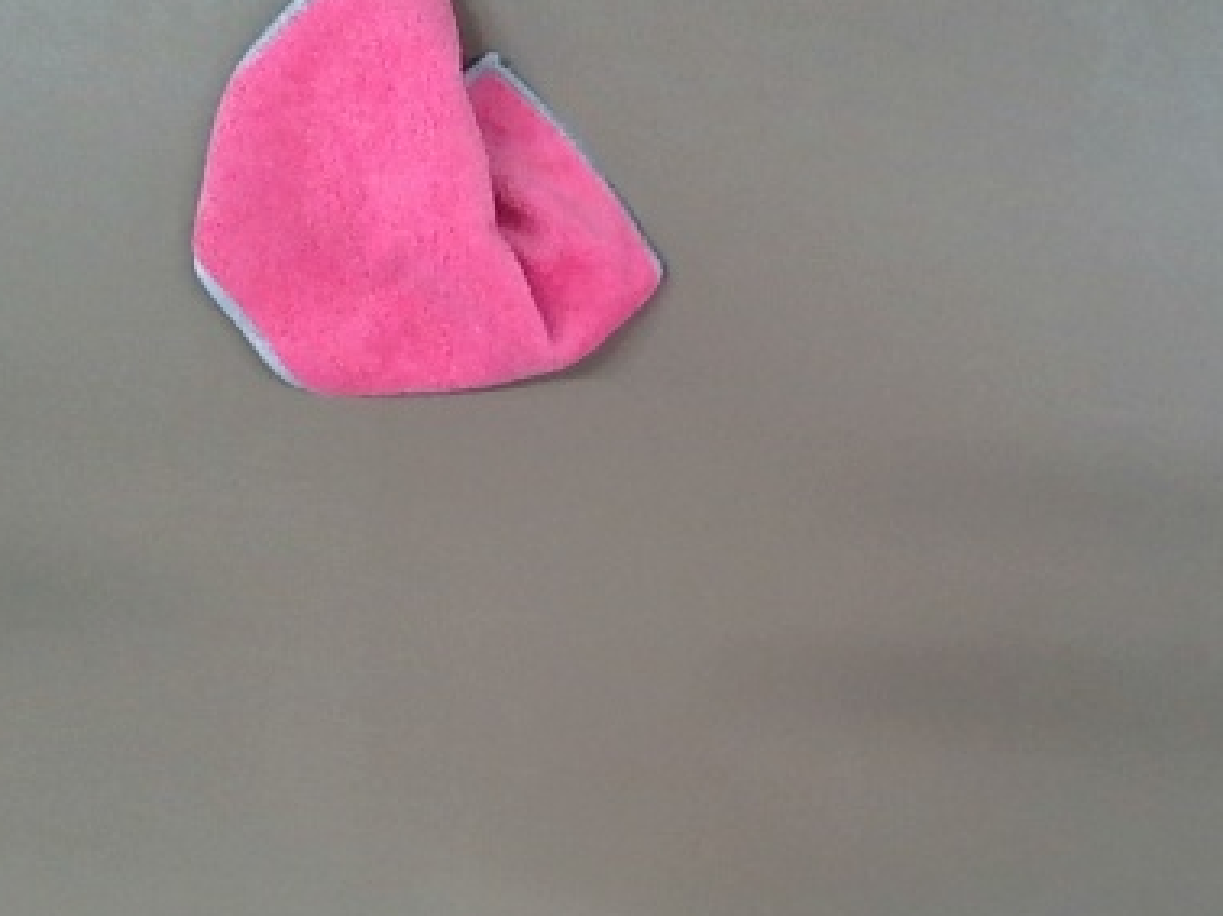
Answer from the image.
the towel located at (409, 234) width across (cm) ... 16
